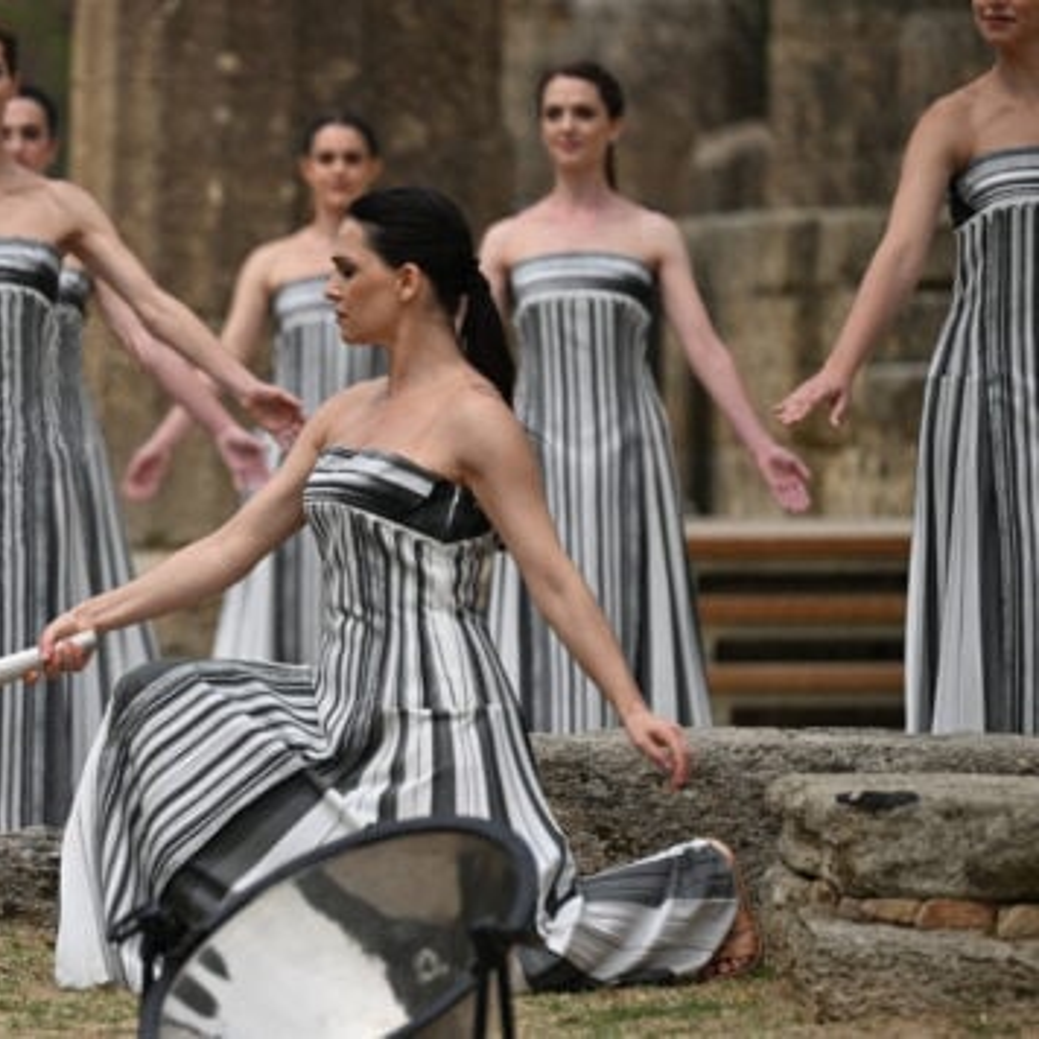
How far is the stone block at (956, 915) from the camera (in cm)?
1352.7
